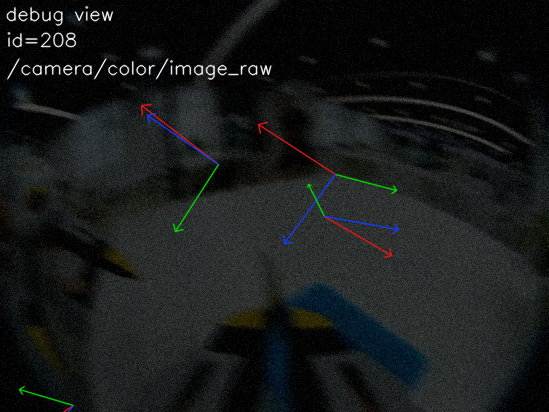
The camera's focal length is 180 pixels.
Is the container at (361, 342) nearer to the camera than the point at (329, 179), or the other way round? the container at (361, 342)
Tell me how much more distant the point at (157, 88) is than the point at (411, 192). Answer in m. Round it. 0.9 m
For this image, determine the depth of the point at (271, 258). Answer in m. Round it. 0.3 m
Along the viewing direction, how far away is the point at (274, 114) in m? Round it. 4.0 m
